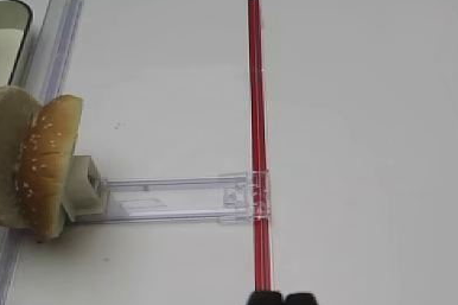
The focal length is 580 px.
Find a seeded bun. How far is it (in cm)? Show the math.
Location: (50, 137)
Opposite edges: (34, 232), (54, 99)
Span in pixels = √((54 - 34)² + (232 - 99)²) = 134 px
Real span ≈ 8.0 cm
Depth = focal length · real span / span in pixels = 580 · 8.0 / 134 = 34.6 cm
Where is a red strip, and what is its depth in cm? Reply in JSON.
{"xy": [264, 226], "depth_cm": 39.6}
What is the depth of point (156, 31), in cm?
51.4
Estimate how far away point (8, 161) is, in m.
0.348
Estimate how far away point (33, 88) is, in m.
0.469
